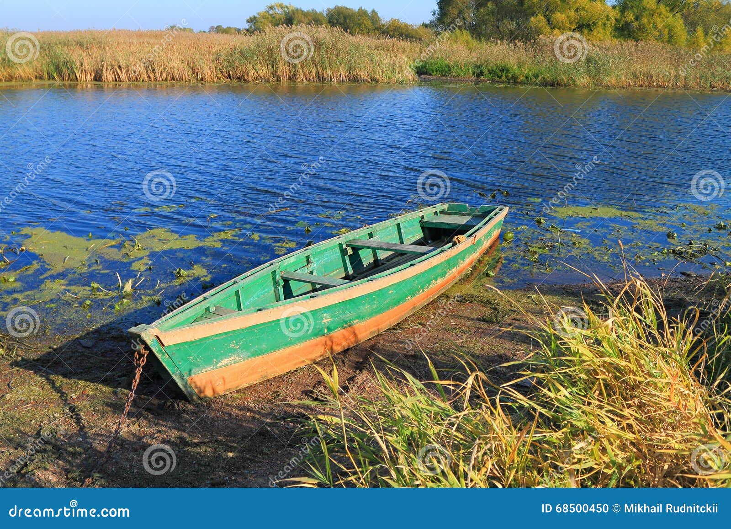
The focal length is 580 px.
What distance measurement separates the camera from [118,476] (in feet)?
14.7

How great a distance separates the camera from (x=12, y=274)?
27.1ft

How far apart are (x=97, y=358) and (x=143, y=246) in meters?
3.57

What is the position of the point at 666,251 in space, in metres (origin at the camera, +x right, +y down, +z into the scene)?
(5.09, -0.22, 9.87)

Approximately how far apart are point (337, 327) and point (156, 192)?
7567 mm

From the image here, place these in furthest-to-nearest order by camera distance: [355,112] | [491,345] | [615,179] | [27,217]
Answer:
[355,112], [615,179], [27,217], [491,345]

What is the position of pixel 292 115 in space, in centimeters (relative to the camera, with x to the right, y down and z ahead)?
(-241, -490, 1928)

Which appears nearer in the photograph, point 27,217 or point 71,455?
point 71,455

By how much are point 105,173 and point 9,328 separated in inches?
281

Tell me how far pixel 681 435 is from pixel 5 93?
986 inches

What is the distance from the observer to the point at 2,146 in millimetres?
14781

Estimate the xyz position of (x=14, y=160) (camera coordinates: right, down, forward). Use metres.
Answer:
(-8.22, -2.43, 13.68)

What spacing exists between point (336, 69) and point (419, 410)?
78.6 ft

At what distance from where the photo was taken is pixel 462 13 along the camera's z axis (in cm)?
4138

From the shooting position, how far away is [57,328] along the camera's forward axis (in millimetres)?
6914

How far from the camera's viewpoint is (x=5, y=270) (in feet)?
27.5

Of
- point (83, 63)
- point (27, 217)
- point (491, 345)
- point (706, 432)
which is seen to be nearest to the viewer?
point (706, 432)

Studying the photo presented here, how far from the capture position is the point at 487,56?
96.0 ft

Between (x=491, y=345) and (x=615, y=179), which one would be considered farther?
(x=615, y=179)

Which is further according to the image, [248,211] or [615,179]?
[615,179]

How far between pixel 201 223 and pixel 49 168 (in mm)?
5230

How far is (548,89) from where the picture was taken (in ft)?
88.6

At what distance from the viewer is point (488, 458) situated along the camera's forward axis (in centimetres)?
332
